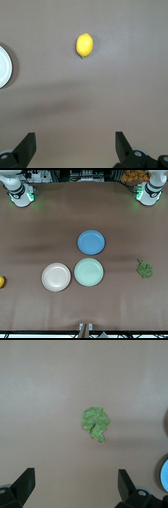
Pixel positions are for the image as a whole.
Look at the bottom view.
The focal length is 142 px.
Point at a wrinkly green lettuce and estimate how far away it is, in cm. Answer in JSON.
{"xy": [95, 421], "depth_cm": 56.8}
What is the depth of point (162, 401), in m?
0.574
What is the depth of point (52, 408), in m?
0.560
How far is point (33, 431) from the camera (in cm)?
56.6
